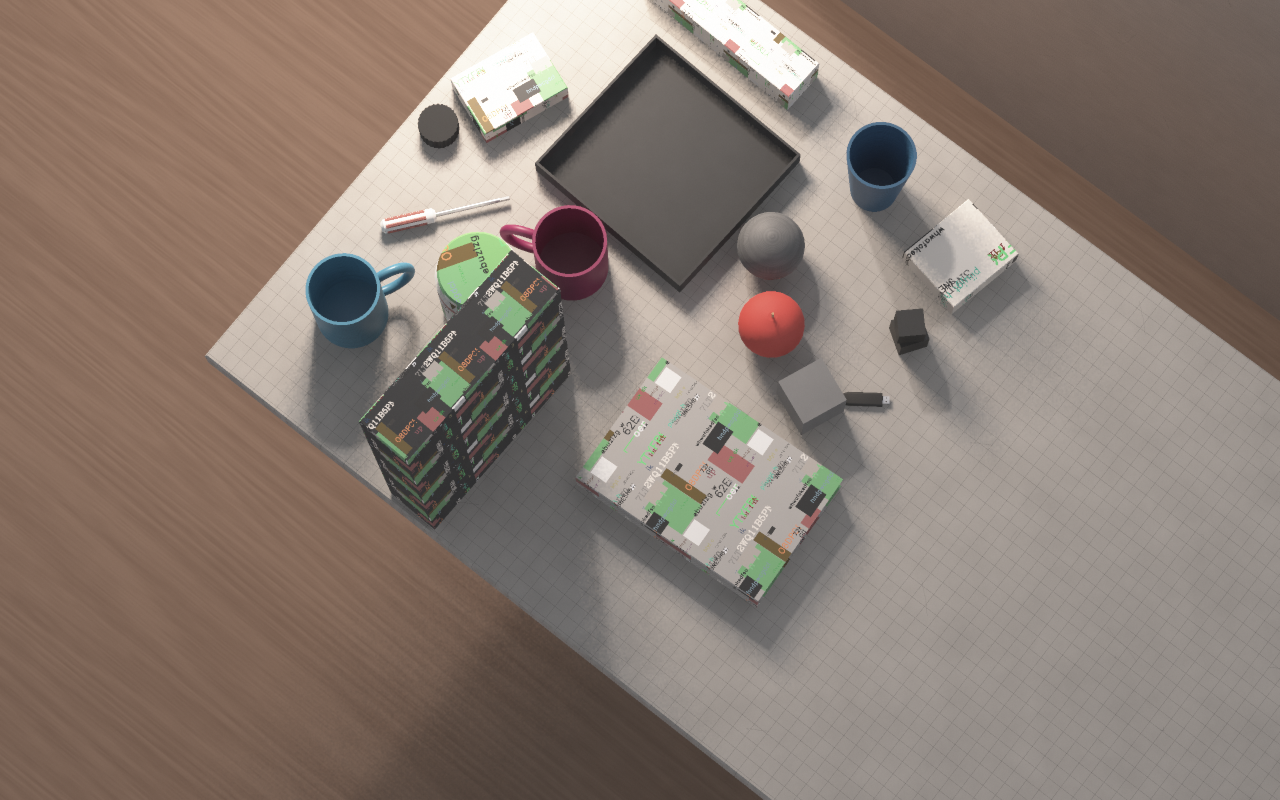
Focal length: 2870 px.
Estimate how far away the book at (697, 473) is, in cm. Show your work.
Real span: about 21.3 cm
Endpoints: (618, 419), (800, 543)
Span in pixels = sqrt((800 - 618)^2 + (543 - 419)^2) = 220 px
Distance from the camera = focal length * real span / span in pixels = 2870 * 21.3 / 220 = 277.9 cm
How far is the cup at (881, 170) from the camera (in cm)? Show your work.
Real span: about 9.0 cm
Endpoints: (881, 122), (881, 210)
Span in pixels = 210 - 122 = 88 px
Distance from the camera = focal length * real span / span in pixels = 2870 * 9.0 / 88 = 293.5 cm
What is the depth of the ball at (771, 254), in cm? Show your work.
Real span: about 6.5 cm
Endpoints: (771, 212), (771, 279)
Span in pixels = 279 - 212 = 67 px
Distance from the camera = focal length * real span / span in pixels = 2870 * 6.5 / 67 = 278.4 cm
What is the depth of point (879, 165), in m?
2.859
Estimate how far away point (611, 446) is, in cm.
277.2
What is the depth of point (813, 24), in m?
3.562
